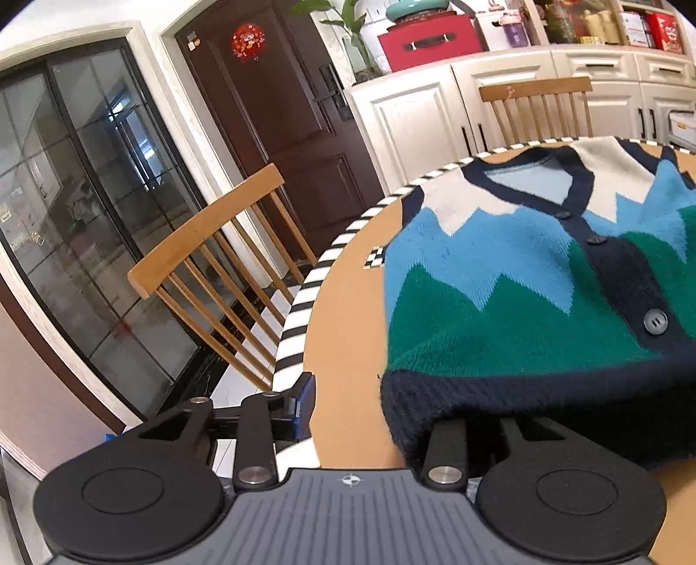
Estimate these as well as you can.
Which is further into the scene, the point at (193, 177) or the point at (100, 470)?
the point at (193, 177)

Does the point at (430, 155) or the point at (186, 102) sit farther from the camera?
the point at (186, 102)

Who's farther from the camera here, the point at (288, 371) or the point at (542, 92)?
the point at (542, 92)

